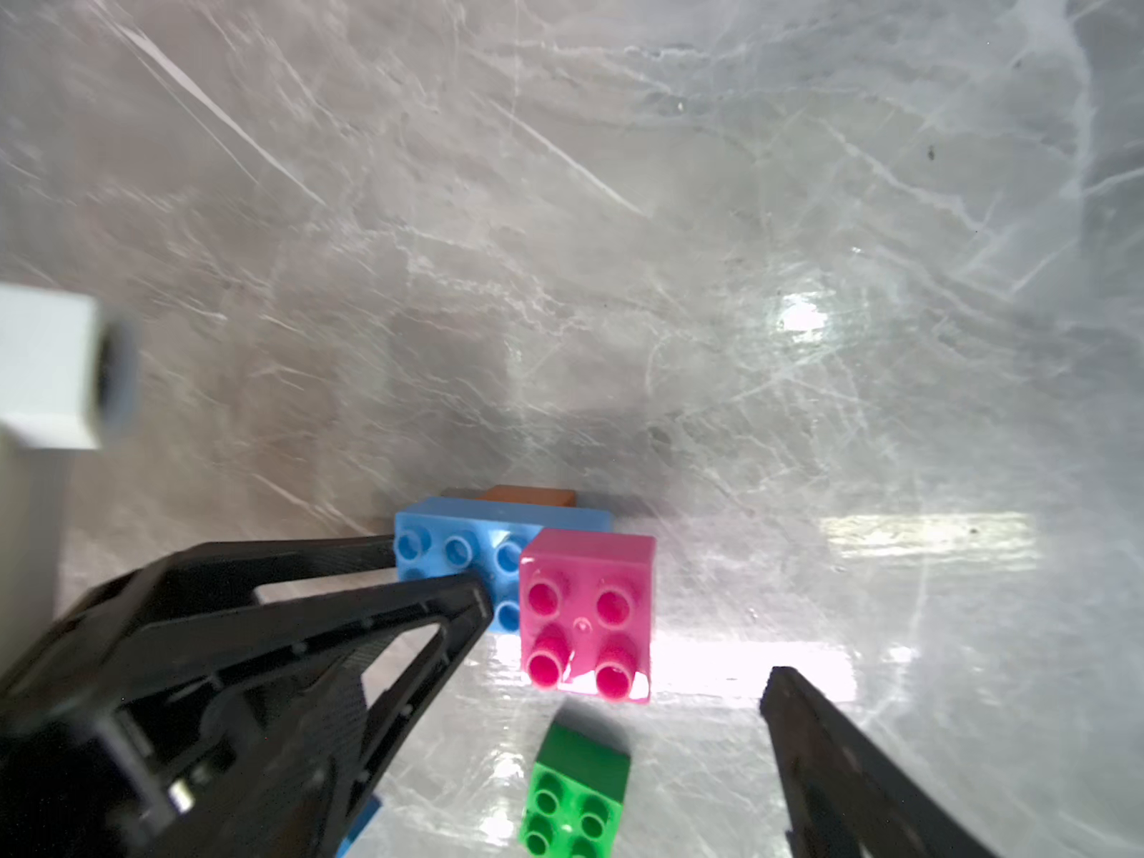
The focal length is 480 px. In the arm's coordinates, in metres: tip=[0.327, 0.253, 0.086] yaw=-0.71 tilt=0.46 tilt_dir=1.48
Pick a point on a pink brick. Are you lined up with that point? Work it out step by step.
Pink brick: at (585, 573)
Where the gripper would land: (587, 646)
Error right in the image ≈ 0.000 m
Error up in the image ≈ 0.016 m
Image right, in the arm's axes = (cos(yaw), sin(yaw)) = (cos(-0.71), sin(-0.71)) = (0.758, -0.652)
Image up, in the arm's axes = (-sin(yaw), cos(yaw)) = (0.652, 0.758)
Move = error right * image right + error up * image up = 0.000 * (0.758, -0.652) + 0.016 * (0.652, 0.758) = (0.010, 0.012) m
Target = tip + move = (0.327, 0.253) + (0.010, 0.012) = (0.337, 0.265) m
Length of the move = sqrt(0.010^2 + 0.012^2) = 0.016 m
Lined up (within 0.02 m)? 0.016 < 0.02, so yes
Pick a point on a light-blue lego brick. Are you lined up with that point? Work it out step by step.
Light-blue lego brick: at (457, 534)
Where the gripper would land: (587, 646)
Error right in the image ≈ -0.042 m
Error up in the image ≈ 0.015 m
Image right, in the arm's axes = (cos(yaw), sin(yaw)) = (cos(-0.71), sin(-0.71)) = (0.758, -0.652)
Image up, in the arm's axes = (-sin(yaw), cos(yaw)) = (0.652, 0.758)
Move = error right * image right + error up * image up = -0.042 * (0.758, -0.652) + 0.015 * (0.652, 0.758) = (-0.022, 0.039) m
Target = tip + move = (0.327, 0.253) + (-0.022, 0.039) = (0.305, 0.292) m
Length of the move = sqrt((-0.022)^2 + 0.039^2) = 0.045 m
Lined up (within 0.02 m)? 0.045 >= 0.02, so no
